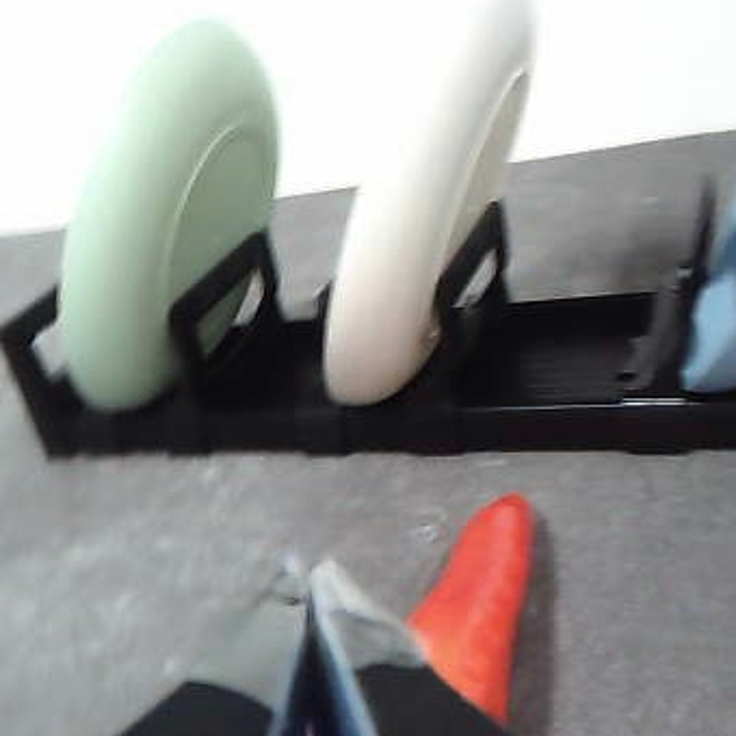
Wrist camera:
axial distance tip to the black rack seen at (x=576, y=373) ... 12.4in
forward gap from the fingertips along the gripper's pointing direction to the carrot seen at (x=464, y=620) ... 5.3in
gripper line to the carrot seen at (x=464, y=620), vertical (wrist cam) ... Down 3.7in
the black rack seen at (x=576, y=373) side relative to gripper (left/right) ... Right
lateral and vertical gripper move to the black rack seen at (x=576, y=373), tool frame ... Right 4.9in; down 3.2in
